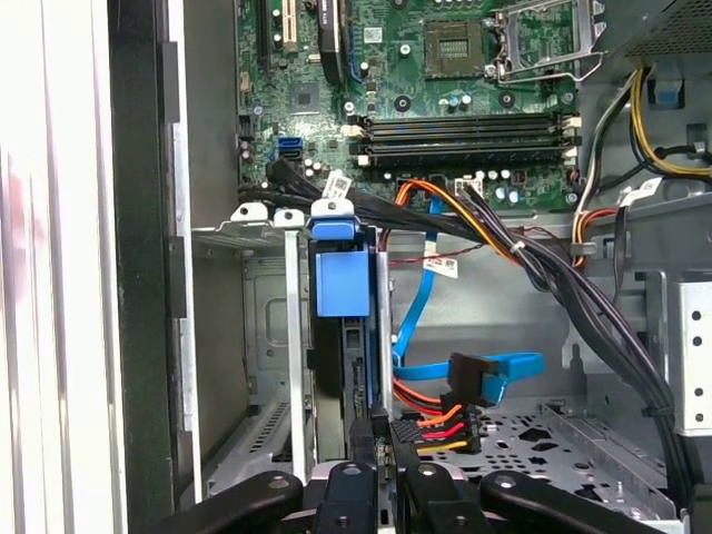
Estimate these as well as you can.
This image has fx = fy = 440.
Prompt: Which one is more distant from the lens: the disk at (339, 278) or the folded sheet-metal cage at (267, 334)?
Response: folded sheet-metal cage

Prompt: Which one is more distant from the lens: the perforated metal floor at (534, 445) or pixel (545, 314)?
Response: pixel (545, 314)

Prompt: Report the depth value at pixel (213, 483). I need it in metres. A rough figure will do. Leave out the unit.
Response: 0.19

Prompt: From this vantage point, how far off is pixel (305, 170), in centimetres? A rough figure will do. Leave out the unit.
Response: 32

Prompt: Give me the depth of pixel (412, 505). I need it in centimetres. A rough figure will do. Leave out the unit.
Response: 10

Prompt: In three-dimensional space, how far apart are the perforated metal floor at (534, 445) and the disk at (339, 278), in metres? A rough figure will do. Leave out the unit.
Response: 0.18

